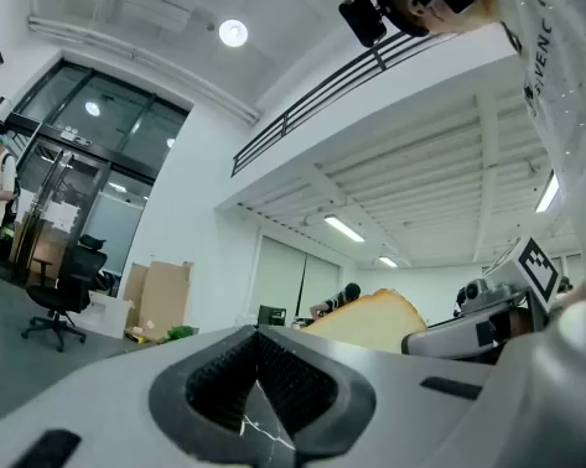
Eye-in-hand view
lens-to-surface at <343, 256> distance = 6.18 metres
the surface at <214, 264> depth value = 3.21 metres
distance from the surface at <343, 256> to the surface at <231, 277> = 3.98 metres
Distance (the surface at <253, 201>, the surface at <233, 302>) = 2.05 metres
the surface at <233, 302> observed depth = 3.38 metres
